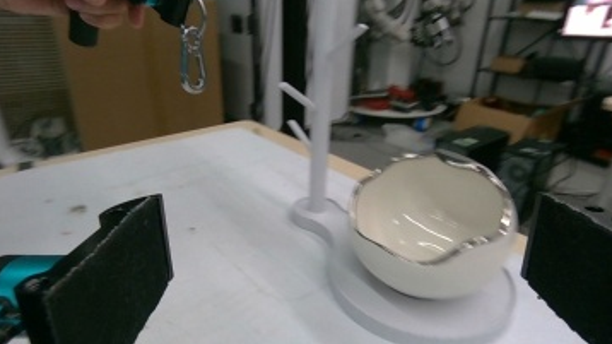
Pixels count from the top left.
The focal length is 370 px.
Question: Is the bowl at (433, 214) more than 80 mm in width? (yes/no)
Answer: Yes.

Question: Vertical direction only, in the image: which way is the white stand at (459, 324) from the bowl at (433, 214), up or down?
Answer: down

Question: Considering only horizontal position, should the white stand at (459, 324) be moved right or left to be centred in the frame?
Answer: left

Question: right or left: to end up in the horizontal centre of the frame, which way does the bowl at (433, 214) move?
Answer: left

